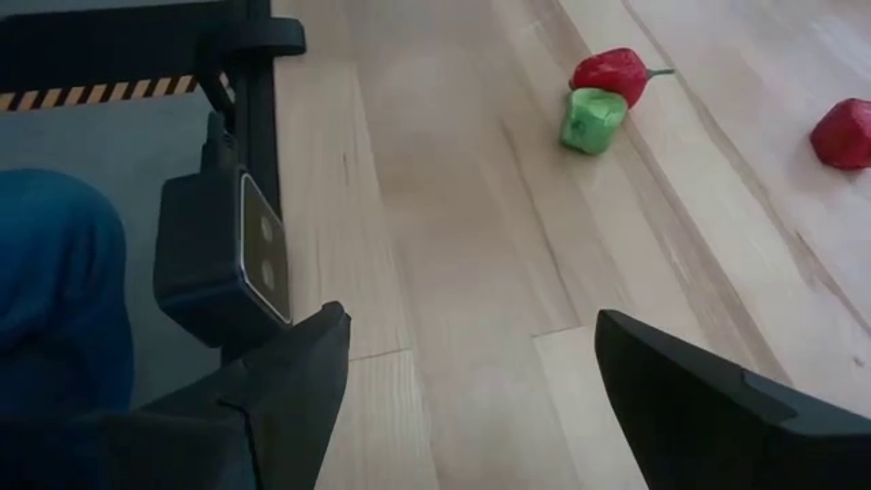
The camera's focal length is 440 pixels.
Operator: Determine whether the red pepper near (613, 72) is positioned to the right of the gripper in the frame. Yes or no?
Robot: yes
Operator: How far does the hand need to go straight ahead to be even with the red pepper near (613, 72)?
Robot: Estimated 14.4 cm.
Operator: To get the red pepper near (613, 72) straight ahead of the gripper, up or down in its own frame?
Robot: It's up in the gripper's frame.
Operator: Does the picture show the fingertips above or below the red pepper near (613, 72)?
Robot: In the picture, the fingertips are below the red pepper near (613, 72).
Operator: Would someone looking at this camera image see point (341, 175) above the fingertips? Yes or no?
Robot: Yes.
